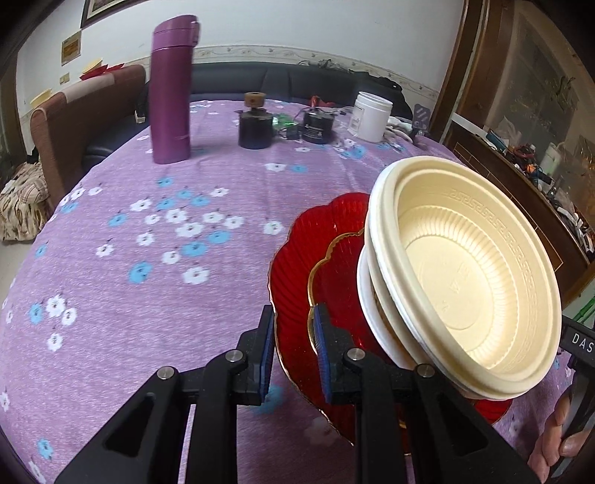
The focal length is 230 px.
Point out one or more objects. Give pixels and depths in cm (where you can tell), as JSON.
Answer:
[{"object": "tall purple flask", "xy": [173, 89], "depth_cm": 21.8}, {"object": "white tub", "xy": [372, 115], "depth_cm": 42.0}, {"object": "smaller gold-edged red plate", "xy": [335, 283]}, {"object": "large red plate", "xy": [294, 268], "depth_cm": 13.2}, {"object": "wooden knob", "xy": [254, 99], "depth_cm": 30.3}]

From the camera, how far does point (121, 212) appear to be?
0.208 m

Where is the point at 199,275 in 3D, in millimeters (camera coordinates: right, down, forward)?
(-82, 21, 179)

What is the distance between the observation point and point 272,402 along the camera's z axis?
124 mm

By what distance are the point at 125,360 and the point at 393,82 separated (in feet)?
6.259

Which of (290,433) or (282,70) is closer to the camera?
(290,433)

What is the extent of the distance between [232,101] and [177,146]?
0.399m

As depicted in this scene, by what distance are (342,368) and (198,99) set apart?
1588 millimetres

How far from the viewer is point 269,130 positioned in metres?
0.340

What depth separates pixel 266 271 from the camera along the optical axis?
0.635 ft

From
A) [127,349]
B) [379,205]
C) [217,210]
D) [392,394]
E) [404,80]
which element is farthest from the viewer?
[404,80]

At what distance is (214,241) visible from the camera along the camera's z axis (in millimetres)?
206

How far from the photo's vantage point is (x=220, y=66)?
1.067 metres

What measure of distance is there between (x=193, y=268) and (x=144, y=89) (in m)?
1.741

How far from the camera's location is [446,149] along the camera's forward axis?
605 mm

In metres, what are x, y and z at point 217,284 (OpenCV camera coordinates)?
(-0.064, 0.028, 0.177)

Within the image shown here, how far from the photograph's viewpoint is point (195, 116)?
1.436 feet

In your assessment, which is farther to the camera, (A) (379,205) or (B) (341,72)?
(B) (341,72)
